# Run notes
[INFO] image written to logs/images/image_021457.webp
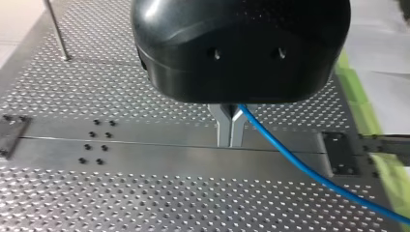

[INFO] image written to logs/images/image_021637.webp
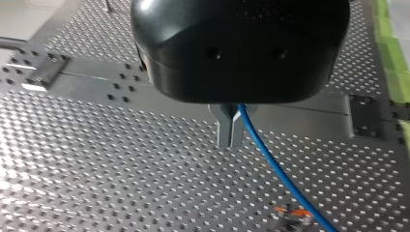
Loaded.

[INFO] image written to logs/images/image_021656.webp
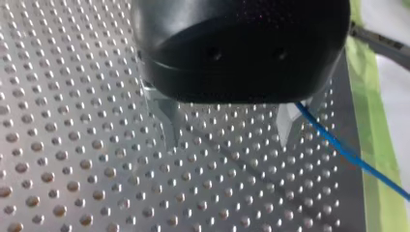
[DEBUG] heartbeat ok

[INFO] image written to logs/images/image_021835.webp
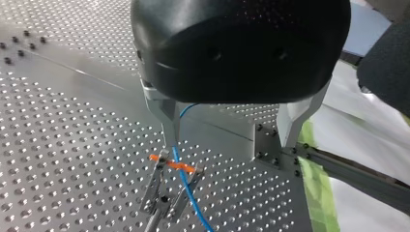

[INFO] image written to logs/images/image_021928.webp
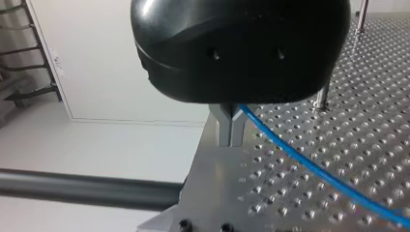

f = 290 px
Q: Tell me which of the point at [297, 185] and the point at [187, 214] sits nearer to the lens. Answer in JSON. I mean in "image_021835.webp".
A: {"value": "point at [187, 214]"}
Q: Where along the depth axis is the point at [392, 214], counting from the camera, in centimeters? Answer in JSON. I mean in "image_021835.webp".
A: {"value_cm": 51.7}
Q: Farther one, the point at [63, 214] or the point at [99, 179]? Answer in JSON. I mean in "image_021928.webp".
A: {"value": "point at [63, 214]"}
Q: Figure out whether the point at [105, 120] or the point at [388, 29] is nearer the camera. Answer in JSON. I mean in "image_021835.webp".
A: {"value": "point at [105, 120]"}
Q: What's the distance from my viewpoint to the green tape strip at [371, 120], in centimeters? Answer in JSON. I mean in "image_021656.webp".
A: {"value_cm": 38.4}
